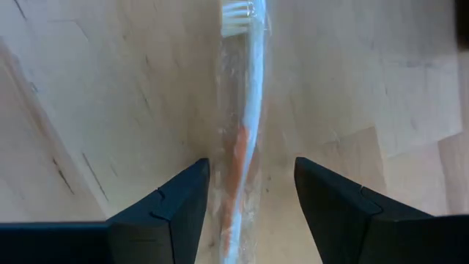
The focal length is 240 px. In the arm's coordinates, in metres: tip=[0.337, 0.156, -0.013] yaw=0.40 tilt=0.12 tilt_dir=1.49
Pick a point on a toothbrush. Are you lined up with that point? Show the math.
Toothbrush: pixel (243, 13)
Spot straight below the gripper: (256, 170)
Offset right in the picture ≈ -0.008 m
Offset up in the picture ≈ 0.064 m
Picture right, in the arm's axes = (cos(yaw), sin(yaw)) = (cos(0.40), sin(0.40)) = (0.921, 0.389)
Picture up, in the arm's axes = (-sin(yaw), cos(yaw)) = (-0.389, 0.921)
Move = offset right × picture right + offset up × picture up = -0.008 × (0.921, 0.389) + 0.064 × (-0.389, 0.921) = (-0.032, 0.056) m
Goal = tip + move = (0.337, 0.156) + (-0.032, 0.056) = (0.305, 0.212) m
Length of the move = √((-0.032)² + 0.056²) = 0.064 m
Lined up (within 0.02 m)? 0.064 ≥ 0.02, so no
